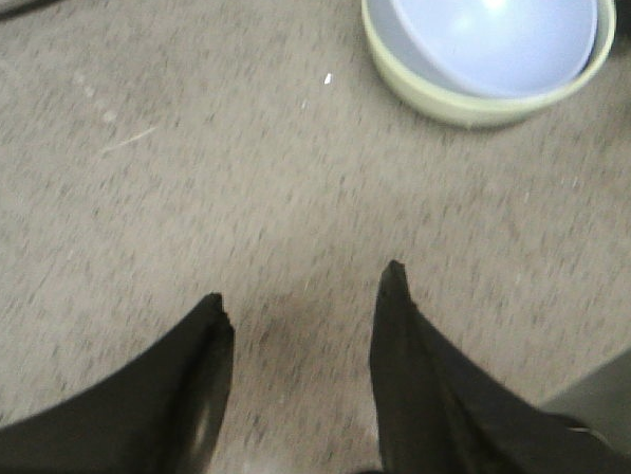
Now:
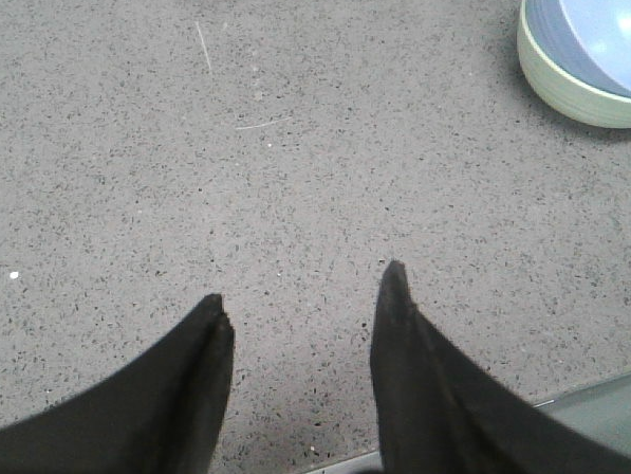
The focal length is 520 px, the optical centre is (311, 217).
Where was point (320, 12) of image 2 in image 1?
[138, 28]
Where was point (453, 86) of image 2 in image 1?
[311, 97]
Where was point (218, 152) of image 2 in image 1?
[42, 248]
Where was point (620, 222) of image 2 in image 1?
[516, 230]
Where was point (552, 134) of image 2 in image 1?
[428, 136]
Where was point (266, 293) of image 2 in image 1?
hidden
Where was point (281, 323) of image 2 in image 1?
hidden
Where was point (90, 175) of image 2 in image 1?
out of view
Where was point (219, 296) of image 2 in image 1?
on the gripper
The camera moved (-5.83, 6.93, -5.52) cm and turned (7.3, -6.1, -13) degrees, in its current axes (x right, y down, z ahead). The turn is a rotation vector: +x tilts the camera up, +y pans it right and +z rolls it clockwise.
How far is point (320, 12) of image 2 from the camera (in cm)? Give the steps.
Match in image 1: (138, 28)
Lens distortion: small
Without the rotation = (138, 28) rotated by (-7.3, 6.1, 13) degrees = (239, 78)
Shift in x = 239 − 320 = -81 px
Pixels from centre = 239 − 311 = -72 px
Depth = (focal length × move right − pixels from centre × move ahead) ÷ shift = (520 × (-5.83) − (-72) × (-5.52)) ÷ (-81) = (-3031.6 − 397.44) ÷ (-81) = -3429.04 ÷ (-81) = 42.3 cm
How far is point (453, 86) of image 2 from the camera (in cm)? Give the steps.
Match in image 1: (311, 97)
Lens distortion: small
Without the rotation = (311, 97) rotated by (-7.3, 6.1, 13) degrees = (385, 173)
Shift in y = 173 − 86 = 87 px
Pixels from centre = 173 − 217 = -44 px
Depth = (focal length × move down − pixels from centre × move ahead) ÷ shift = (520 × 6.93 − (-44) × (-5.52)) ÷ 87 = (3603.6 − 242.88) ÷ 87 = 3360.72 ÷ 87 = 38.6 cm
